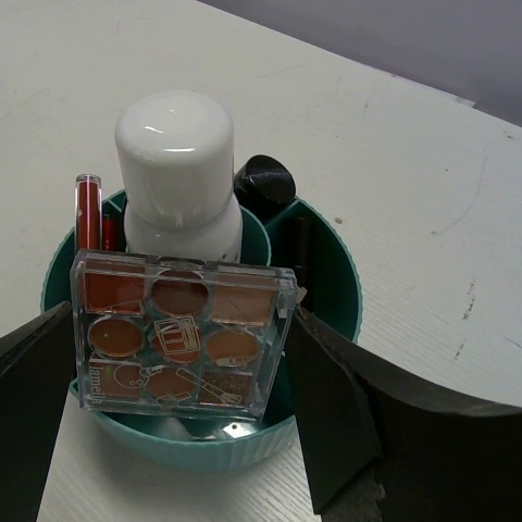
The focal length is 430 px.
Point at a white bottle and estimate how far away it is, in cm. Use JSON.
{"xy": [173, 136], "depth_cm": 12.1}
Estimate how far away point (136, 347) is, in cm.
14.4
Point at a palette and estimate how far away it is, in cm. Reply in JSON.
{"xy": [181, 336], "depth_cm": 14.2}
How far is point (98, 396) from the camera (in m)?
0.155
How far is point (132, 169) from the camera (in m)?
0.127
